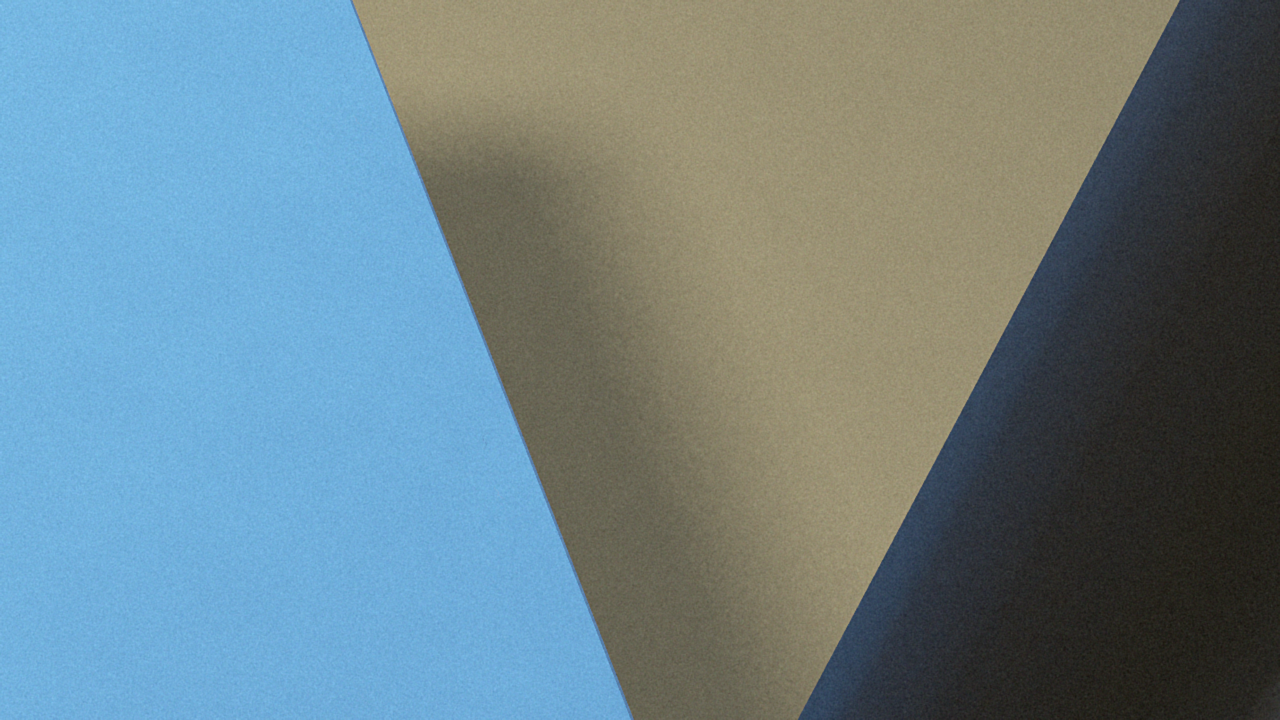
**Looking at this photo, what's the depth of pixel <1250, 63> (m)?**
0.46m

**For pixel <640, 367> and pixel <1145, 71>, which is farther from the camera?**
Pixel <640, 367>

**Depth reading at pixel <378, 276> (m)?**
1.33m

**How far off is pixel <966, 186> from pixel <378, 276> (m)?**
1.23m

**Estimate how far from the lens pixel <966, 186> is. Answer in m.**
2.52m

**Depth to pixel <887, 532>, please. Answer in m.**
2.26m

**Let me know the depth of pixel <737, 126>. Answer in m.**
2.51m

